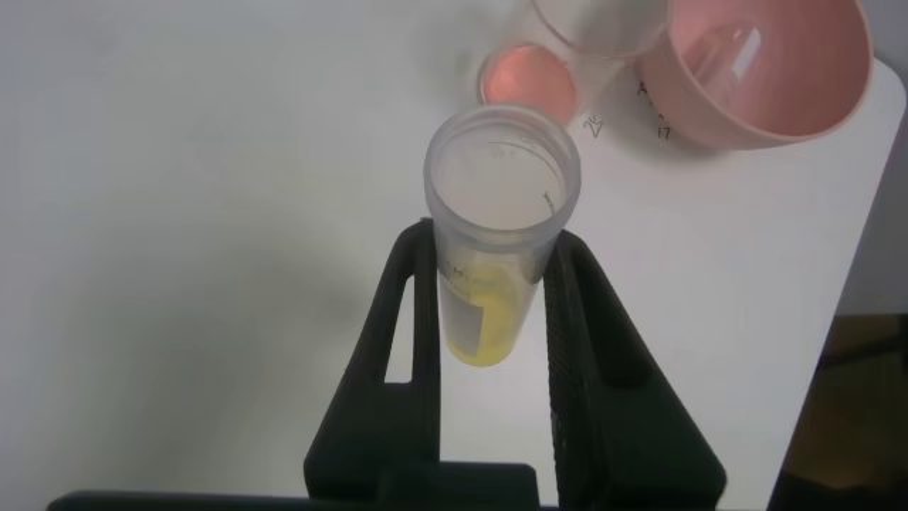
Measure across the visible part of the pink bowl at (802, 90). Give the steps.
Physical size ≈ 14.2 cm
Edge pixels: (641, 74), (870, 74)
Apparent size = 870 − 641 = 229 px
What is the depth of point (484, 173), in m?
0.10
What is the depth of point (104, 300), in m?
0.26
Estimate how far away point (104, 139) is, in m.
0.28
